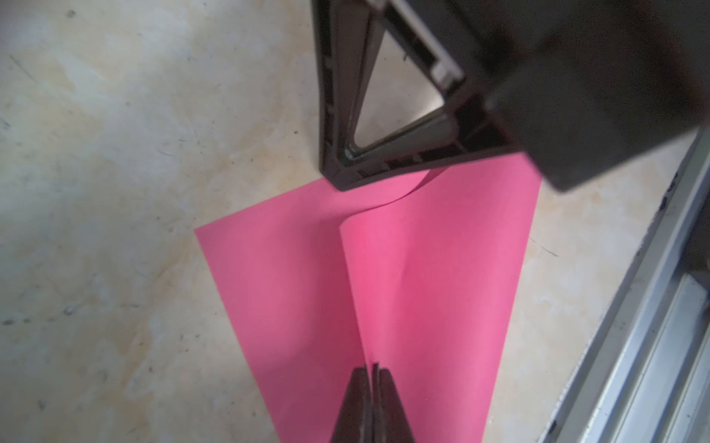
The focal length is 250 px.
Q: Between point [595, 358] and point [224, 167], which is at greater depth? Tell me briefly.
A: Point [595, 358] is farther.
Q: Between point [581, 354] and point [186, 162], which is at greater depth? Tell me briefly.
A: Point [581, 354] is farther.
Q: Between point [113, 216] and point [504, 208], which is at greater depth? Tell me briefly.
A: Point [504, 208] is farther.
Q: Does point [414, 350] sit beyond the 20 cm mark from the camera? Write 1 for yes and 0 for no.
A: 0
Q: How much is the distance from point [581, 354] to point [414, 350]? No need to be exact. Tell me briefly.
A: ~10 cm
Q: How far are point [595, 358] and point [224, 167] from each other? No need to be exact. Tell me briefly.
A: 21 cm
Q: I'm wondering how far point [113, 216] is from point [504, 208]. No need to be exact. Tell me briefly.
A: roughly 17 cm
